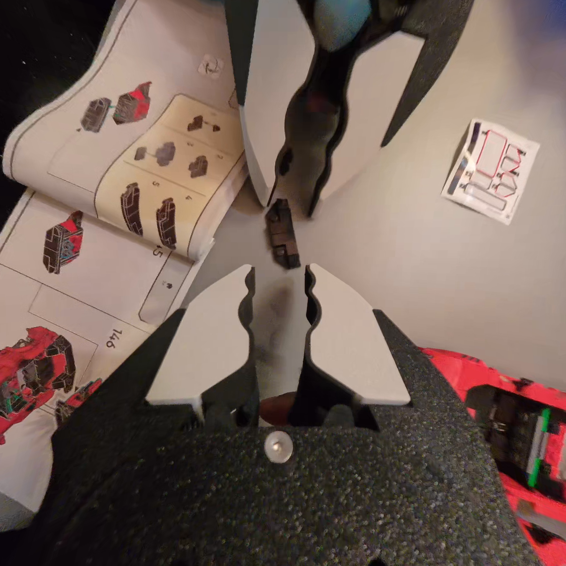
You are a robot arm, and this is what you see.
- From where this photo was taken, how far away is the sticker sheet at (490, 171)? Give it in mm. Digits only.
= 169
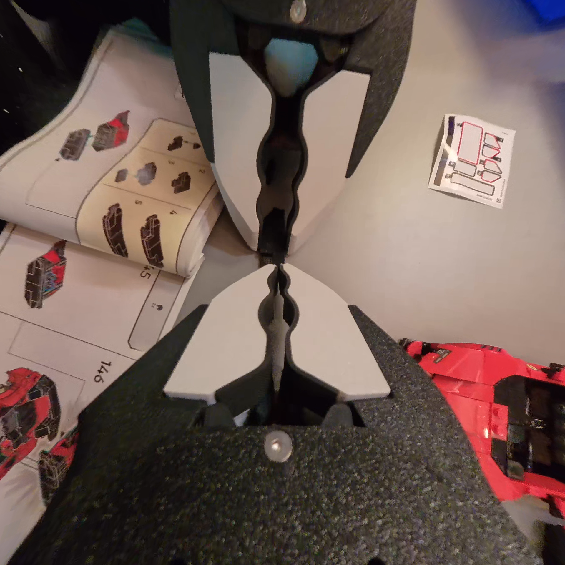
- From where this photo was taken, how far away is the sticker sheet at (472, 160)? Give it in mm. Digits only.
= 170
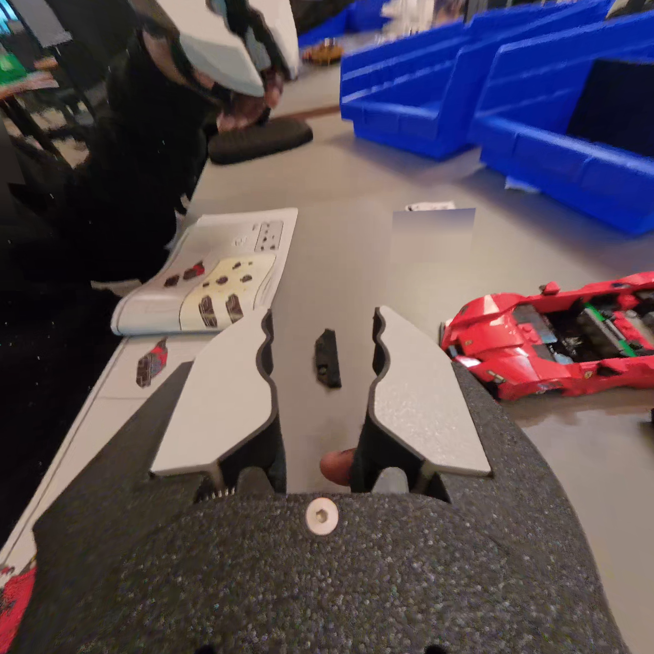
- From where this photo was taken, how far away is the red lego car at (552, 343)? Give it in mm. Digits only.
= 164
